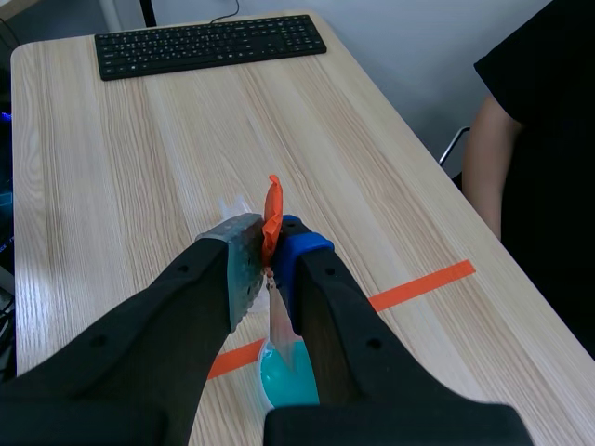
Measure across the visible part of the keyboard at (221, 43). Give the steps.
Actual span ≈ 41.6 cm
Opposite edges: (97, 58), (318, 33)
Span in pixels = sqrt((318 - 97)^2 + (58 - 33)^2) = 222 px
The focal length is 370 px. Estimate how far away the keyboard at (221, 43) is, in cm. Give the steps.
Depth = focal length * actual span / span in pixels = 370 * 41.6 / 222 = 69.3 cm
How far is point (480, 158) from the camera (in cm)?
65.8
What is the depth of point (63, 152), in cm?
52.4
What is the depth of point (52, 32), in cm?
94.9
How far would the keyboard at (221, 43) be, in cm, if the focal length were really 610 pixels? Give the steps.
Depth = focal length * actual span / span in pixels = 610 * 41.6 / 222 = 114.3 cm
